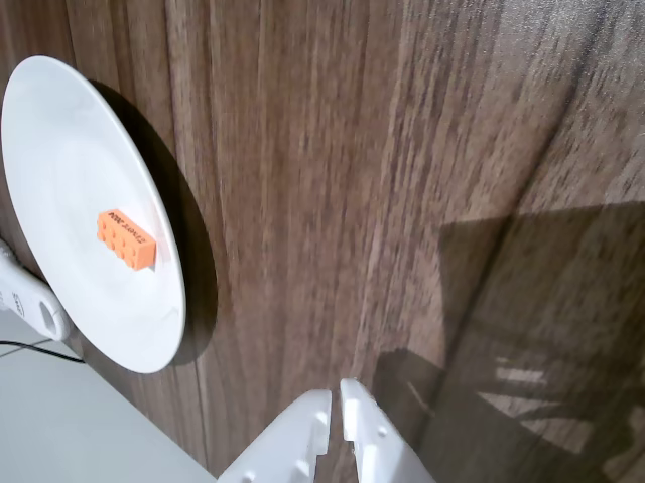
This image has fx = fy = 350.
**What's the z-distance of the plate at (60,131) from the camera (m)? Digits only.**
0.213

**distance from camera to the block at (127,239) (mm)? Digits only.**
193

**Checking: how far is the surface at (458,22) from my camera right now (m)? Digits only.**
0.087

